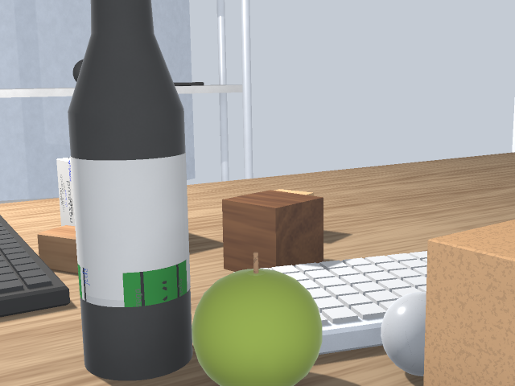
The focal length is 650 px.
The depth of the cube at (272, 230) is 490 mm.
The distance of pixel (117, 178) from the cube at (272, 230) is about 192 mm.
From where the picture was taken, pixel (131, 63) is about 318 mm away.
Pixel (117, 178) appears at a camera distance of 318 mm.
